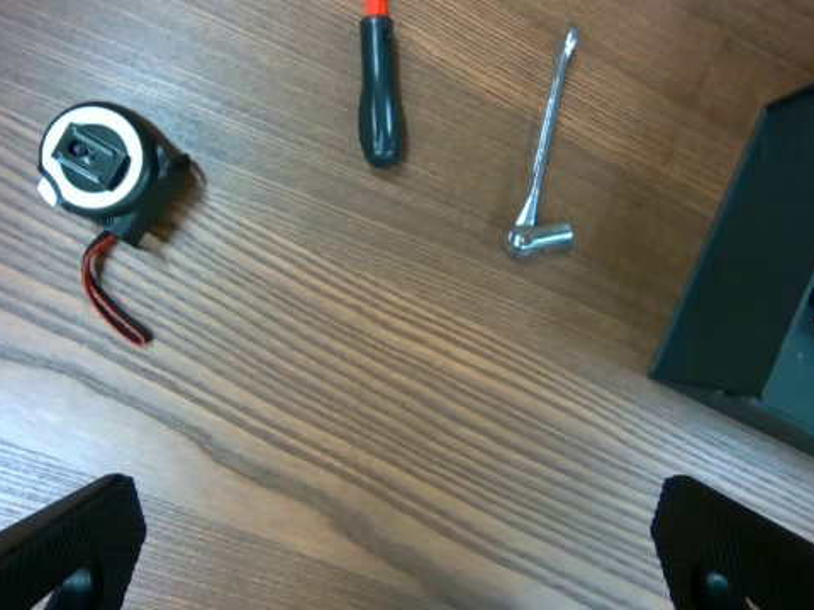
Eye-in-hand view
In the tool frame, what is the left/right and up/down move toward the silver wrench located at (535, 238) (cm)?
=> The sideways and vertical offset from the gripper's axis to the silver wrench located at (535, 238) is 7.1 cm to the right and 2.4 cm down.
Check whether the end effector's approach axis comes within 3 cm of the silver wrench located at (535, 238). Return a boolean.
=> False
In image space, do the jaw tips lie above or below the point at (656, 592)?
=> In the photo, the jaw tips are above the point at (656, 592).
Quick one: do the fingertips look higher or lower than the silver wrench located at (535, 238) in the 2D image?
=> In the 2D image, the fingertips appear lower than the silver wrench located at (535, 238).
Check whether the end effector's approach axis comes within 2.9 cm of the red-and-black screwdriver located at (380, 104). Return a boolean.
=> False
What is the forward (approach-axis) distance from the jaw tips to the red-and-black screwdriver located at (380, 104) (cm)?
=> It's 22.2 cm.
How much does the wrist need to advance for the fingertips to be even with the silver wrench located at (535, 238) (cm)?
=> 20.9 cm in the pointing direction.
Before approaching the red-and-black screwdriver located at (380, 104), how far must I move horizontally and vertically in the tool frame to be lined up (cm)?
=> Shift 1.1 cm to the left and 4.2 cm up.
